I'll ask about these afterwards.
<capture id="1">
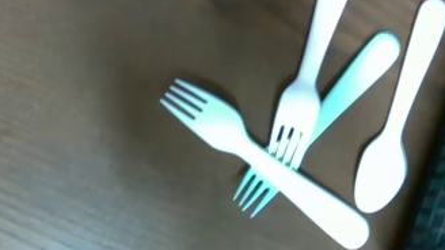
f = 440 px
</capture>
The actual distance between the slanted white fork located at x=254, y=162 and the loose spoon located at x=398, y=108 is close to 111 mm.
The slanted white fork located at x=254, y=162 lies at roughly 279 mm from the camera.
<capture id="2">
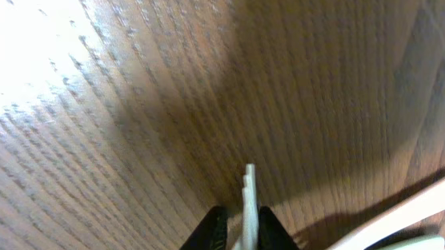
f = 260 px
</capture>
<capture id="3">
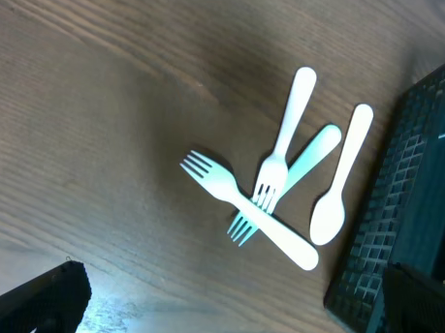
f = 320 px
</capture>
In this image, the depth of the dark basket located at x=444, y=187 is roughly 339 mm.
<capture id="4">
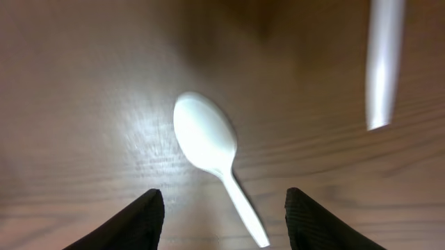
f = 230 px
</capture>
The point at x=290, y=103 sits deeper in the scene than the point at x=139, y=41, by 25 mm.
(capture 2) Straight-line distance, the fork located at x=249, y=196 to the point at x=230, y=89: 40 mm.
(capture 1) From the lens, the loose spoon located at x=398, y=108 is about 307 mm away.
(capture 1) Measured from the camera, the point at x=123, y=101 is 273 mm away.
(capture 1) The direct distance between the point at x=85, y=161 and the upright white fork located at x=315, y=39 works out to 169 mm.
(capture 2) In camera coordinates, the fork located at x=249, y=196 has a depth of 92 mm.
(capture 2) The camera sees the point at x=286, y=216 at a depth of 109 mm.
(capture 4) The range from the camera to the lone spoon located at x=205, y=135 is 162 mm.
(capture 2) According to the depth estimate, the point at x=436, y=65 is 87 mm from the camera.
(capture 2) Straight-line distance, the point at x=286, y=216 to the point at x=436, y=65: 80 mm.
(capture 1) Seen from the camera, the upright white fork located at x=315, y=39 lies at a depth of 300 mm.
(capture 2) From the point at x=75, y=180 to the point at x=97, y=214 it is 15 mm.
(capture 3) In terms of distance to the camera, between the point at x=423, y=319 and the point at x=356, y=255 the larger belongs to the point at x=356, y=255.
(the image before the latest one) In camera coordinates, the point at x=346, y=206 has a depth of 320 mm.
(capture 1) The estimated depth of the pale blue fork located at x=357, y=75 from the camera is 302 mm.
